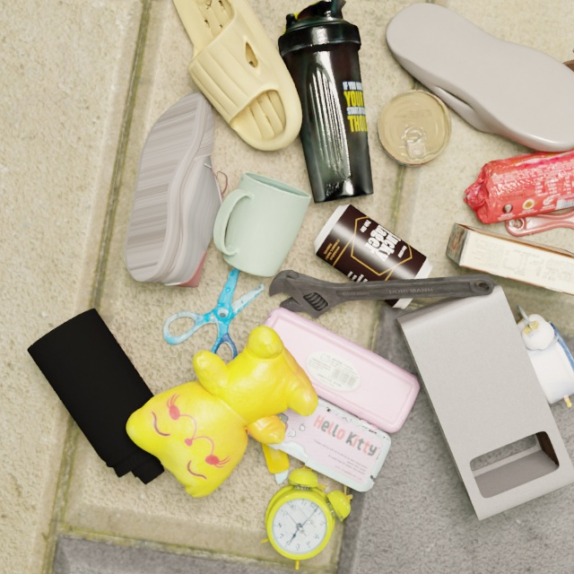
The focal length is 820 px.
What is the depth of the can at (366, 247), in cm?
95.2
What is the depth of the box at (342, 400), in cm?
95.6
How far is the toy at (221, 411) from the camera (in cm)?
89.6
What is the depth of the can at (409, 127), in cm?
96.8
